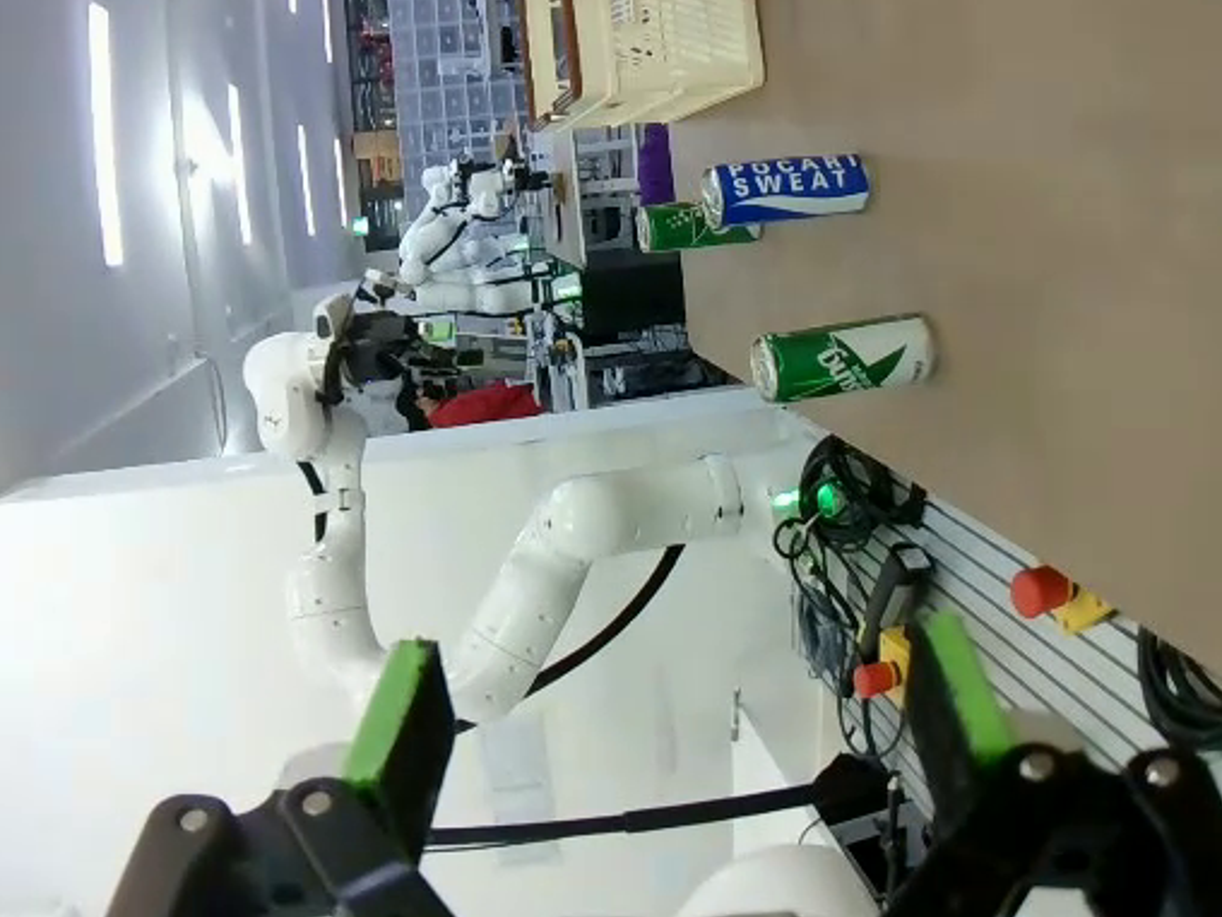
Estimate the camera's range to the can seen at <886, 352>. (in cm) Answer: The can seen at <886, 352> sits about 61.9 centimeters away.
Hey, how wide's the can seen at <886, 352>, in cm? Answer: 4.9 centimeters, roughly.
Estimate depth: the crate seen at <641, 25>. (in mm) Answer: Close to 835 millimeters.
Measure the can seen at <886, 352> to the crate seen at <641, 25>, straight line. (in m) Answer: approx 0.435 meters
